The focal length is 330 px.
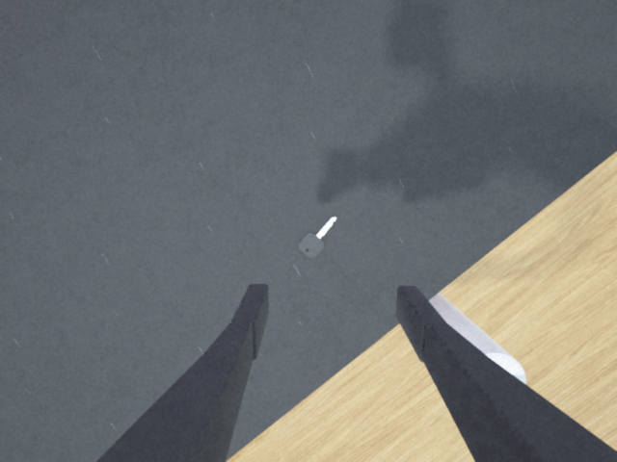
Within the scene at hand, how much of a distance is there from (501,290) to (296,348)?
112.0 centimetres

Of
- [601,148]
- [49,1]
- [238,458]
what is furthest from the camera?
[238,458]

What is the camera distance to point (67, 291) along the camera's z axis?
1.323 ft

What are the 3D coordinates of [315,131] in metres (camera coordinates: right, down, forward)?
(0.008, -0.113, 0.376)

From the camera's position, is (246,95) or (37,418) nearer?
(246,95)

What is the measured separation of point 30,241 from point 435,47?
0.514 metres

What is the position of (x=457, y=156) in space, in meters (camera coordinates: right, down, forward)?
(0.173, -0.087, 0.384)

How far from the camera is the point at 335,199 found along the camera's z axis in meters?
0.390

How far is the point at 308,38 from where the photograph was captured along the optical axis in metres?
0.358

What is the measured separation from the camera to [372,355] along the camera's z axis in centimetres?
129.2

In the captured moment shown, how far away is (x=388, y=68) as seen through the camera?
1.199ft

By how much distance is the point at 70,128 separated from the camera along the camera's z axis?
1.212ft

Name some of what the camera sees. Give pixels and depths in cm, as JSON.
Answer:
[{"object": "key", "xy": [314, 241], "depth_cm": 39.6}]

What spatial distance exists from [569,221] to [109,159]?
1447mm

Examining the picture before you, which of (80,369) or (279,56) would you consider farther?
(80,369)

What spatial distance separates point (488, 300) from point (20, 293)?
53.43 inches

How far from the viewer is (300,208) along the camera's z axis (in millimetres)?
391

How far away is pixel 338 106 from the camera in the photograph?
371 mm
